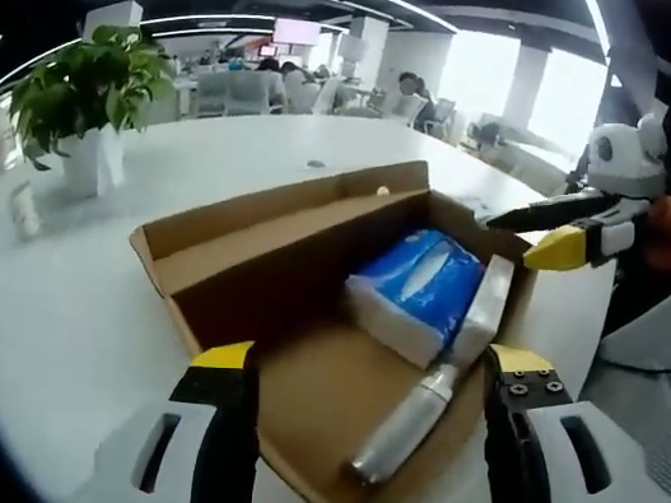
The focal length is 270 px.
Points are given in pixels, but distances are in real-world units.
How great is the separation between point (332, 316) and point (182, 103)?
11.439ft

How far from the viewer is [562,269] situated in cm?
12.8

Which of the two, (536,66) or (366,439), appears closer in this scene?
(366,439)

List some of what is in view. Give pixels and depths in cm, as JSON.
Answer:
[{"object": "open cardboard shoe box", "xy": [280, 246], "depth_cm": 18.1}]

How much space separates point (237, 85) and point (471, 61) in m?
4.436

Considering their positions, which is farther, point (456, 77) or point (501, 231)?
point (456, 77)

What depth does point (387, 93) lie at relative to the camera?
2.871 m

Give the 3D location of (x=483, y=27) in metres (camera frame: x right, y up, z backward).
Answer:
(2.638, 4.206, -3.156)

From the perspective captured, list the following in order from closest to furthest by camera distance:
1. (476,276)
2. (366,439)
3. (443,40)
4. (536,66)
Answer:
(366,439) < (476,276) < (536,66) < (443,40)

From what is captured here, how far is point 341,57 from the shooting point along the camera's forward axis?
10.415 feet

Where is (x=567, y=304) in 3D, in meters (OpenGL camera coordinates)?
(0.332, -0.085, -0.280)

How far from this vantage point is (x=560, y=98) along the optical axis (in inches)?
108.21

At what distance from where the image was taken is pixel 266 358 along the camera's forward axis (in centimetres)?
20.0

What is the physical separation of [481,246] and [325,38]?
6.778 metres

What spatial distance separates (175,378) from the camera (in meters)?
0.170

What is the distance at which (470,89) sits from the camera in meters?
3.955

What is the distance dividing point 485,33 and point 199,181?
18.941 feet

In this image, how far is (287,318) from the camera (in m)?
0.220
